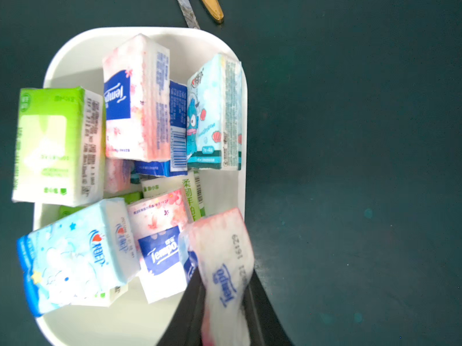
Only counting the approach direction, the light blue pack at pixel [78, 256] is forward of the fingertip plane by 0.03 m.
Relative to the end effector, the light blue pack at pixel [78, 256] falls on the left.
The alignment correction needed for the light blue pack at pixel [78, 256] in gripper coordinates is 0.10 m to the left and 0.02 m down.
